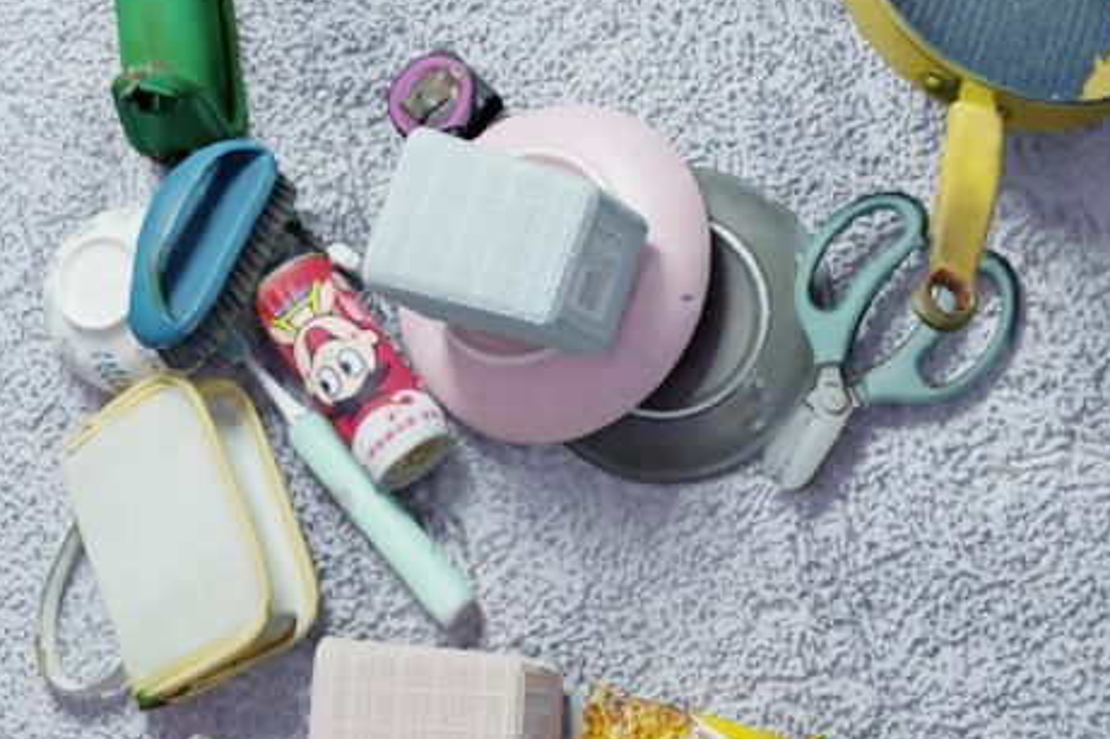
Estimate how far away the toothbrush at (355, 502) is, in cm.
123.2
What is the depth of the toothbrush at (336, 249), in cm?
129.7
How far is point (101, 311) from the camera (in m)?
1.249
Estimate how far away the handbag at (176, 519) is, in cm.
124.4
